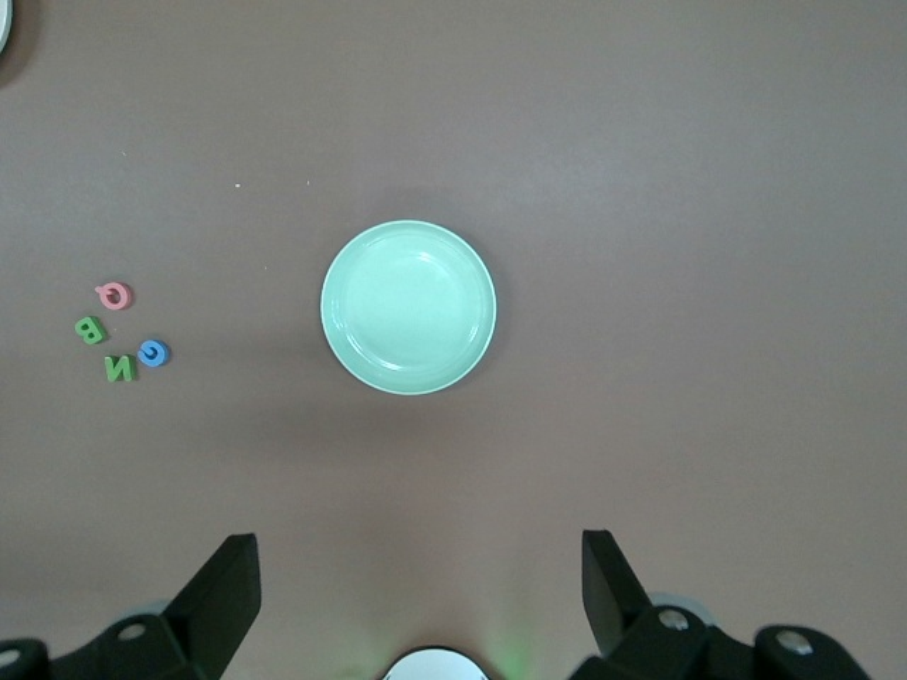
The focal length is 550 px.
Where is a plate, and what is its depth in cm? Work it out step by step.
Pixel: (407, 293)
Edge pixels: (346, 245), (469, 369)
Apparent span = √((469 - 346)² + (369 - 245)²) = 175 px
True span ≈ 19.7 cm
Distance from the camera = focal length · true span / apparent span = 550 · 19.7 / 175 = 61.9 cm
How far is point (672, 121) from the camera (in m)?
0.603
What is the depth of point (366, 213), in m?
0.627
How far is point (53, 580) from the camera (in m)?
0.719
